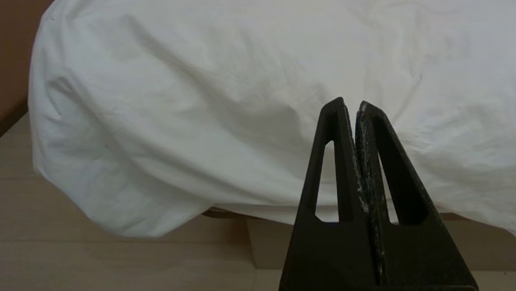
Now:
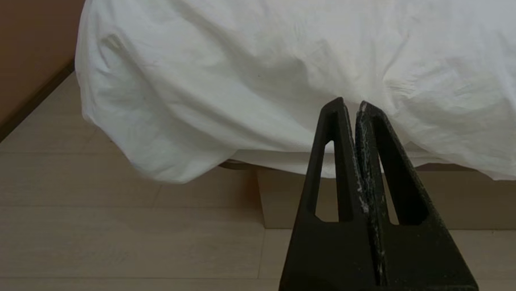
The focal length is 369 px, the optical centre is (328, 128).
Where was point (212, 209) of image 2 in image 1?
[198, 245]
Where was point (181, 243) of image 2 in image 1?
[162, 286]
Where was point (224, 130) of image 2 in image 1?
[201, 185]
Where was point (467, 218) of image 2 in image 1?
[478, 259]
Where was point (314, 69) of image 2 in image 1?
[308, 118]
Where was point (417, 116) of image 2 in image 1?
[430, 172]
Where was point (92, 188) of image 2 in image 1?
[68, 220]
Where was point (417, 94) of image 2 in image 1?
[431, 148]
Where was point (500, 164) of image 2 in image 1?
out of view
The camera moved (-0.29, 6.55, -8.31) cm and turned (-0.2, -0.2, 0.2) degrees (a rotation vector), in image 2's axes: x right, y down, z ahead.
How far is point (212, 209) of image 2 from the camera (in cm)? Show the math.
Same point in image 1: (198, 245)
Lens distortion: small
Without the rotation = (198, 245) rotated by (0.2, 0.2, -0.2) degrees = (200, 244)
Parallax in y = 244 - 209 = 35 px
Pixels from centre = 244 - 128 = 116 px
Depth = (focal length · move down - pixels from centre · move ahead) / parallax = (369 · 6.55 - 116 · (-8.31)) / 35 = (2416.95 - (-963.96)) / 35 = 3380.91 / 35 = 96.6 cm
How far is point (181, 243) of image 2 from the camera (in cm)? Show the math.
Same point in image 1: (162, 286)
Lens distortion: small
Without the rotation = (162, 286) rotated by (0.2, 0.2, -0.2) degrees = (164, 285)
Parallax in y = 285 - 243 = 42 px
Pixels from centre = 285 - 128 = 157 px
Depth = (focal length · move down - pixels from centre · move ahead) / parallax = (369 · 6.55 - 157 · (-8.31)) / 42 = (2416.95 - (-1304.67)) / 42 = 3721.62 / 42 = 88.6 cm
